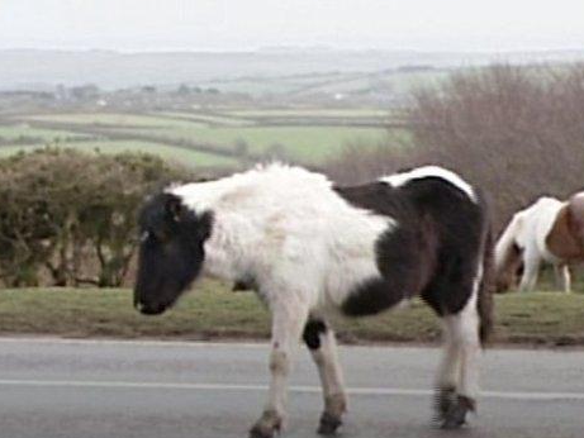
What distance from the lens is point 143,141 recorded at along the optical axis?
25.5 m

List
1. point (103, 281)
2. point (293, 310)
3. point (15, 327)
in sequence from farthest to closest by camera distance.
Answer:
point (103, 281), point (15, 327), point (293, 310)

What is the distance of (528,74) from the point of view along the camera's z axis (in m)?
40.2

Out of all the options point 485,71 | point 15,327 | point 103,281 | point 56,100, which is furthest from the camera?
point 485,71

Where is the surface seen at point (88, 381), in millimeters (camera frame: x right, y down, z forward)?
(-1331, 1063, 12762)

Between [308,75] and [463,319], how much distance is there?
30.0 metres

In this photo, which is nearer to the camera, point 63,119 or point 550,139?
point 63,119

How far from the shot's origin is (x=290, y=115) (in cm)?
3527

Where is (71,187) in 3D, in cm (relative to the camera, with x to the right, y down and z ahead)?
(-239, -34, 2120)

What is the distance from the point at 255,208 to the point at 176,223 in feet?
1.39

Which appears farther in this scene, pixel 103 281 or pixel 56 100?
pixel 56 100

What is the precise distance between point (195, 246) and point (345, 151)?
2015 cm

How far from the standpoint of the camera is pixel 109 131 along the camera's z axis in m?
27.2

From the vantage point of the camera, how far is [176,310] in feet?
51.4

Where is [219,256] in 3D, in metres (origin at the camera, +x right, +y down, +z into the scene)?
(-0.38, 0.20, 10.30)

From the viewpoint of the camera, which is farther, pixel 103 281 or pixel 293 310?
pixel 103 281

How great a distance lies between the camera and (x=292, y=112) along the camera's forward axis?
36207 millimetres

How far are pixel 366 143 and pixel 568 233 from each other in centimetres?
843

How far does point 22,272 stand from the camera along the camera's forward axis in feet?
70.1

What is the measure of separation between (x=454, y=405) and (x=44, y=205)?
11.0 metres

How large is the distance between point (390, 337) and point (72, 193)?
23.5 ft

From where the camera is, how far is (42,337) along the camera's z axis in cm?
1495

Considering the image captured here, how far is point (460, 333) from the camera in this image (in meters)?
10.9
